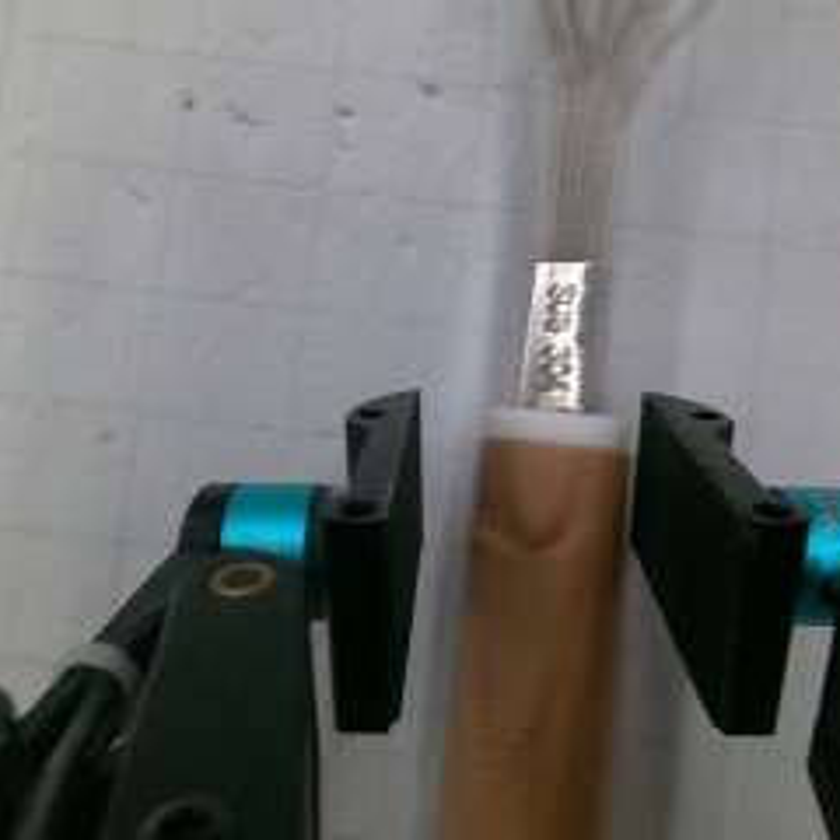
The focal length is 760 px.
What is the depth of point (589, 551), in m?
0.080
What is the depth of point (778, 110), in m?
0.122
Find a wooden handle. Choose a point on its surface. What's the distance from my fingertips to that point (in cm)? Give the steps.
Where the fingertips would meet: at (527, 463), depth ≈ 11.2 cm
Wooden handle: at (537, 649), depth ≈ 7.8 cm
Forward = object depth - fingertip depth = 7.8 - 11.2 = -3.4 cm
Right of the fingertips ≈ -0.2 cm
Down from the fingertips ≈ 1.7 cm
Distance = sqrt(forward^2 + right^2 + down^2) = sqrt((-3.4)^2 + (-0.2)^2 + 1.7^2) = 3.8 cm
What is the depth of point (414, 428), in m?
0.098
